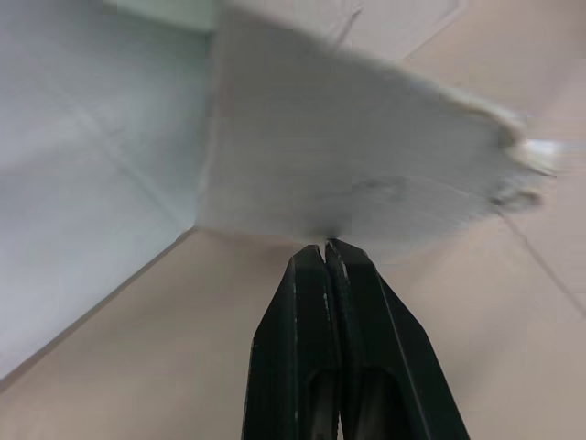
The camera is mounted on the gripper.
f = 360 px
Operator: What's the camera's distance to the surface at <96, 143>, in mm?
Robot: 102 mm.
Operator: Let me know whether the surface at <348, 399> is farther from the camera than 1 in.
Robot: Yes.
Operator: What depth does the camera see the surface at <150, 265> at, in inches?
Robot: 3.9 in.
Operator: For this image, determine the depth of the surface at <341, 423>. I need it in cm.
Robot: 6.5 cm.
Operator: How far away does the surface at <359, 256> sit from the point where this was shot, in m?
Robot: 0.081 m.
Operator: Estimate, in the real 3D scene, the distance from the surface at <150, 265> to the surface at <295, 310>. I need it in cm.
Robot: 5.2 cm.
